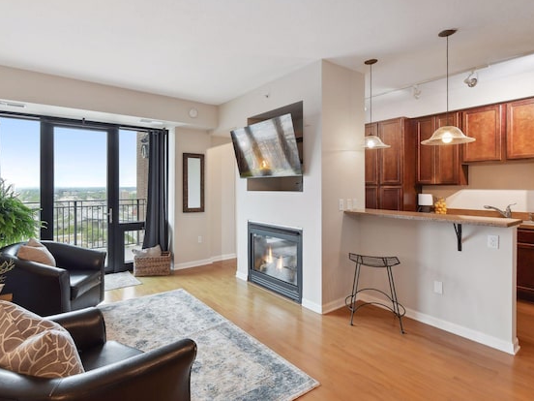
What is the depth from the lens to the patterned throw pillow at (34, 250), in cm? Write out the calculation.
Edges: (16, 252), (56, 261)
Real span across the view ≈ 40.4 cm
Apparent span = √((56 - 16)² + (261 - 252)²) = 41 px
Focal length ≈ 290 px
Depth = focal length × real span / apparent span = 290 × 40.4 / 41 = 285.8 cm
